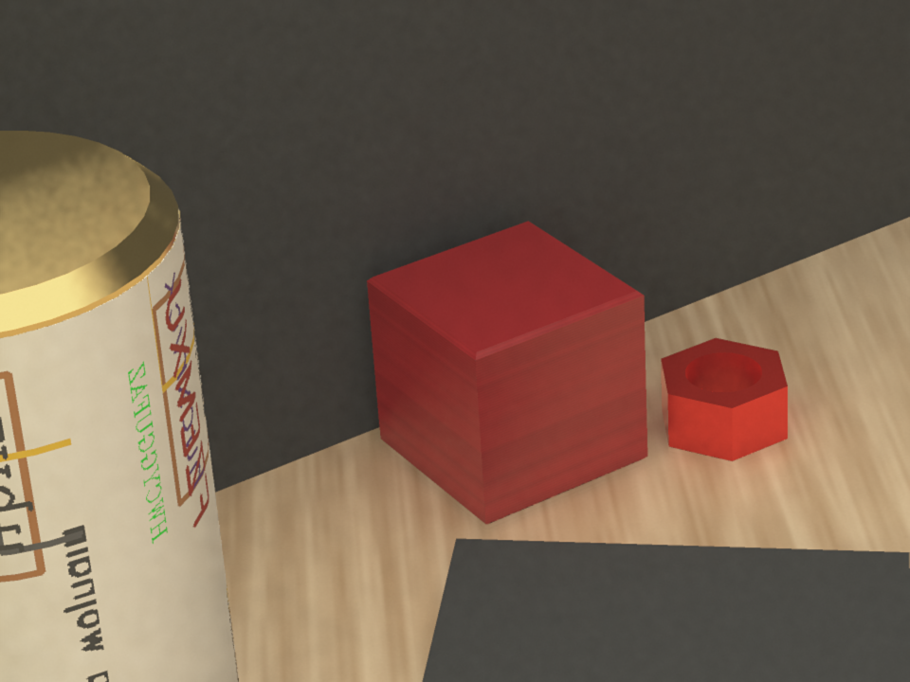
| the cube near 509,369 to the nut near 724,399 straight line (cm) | 5 |
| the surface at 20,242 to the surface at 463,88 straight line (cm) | 17 |
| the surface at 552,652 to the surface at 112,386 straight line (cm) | 13 |
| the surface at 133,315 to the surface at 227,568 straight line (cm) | 15 |
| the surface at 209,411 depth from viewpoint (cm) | 54 |
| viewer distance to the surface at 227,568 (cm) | 53 |
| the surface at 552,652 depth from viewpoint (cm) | 49 |
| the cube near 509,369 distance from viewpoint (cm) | 52 |
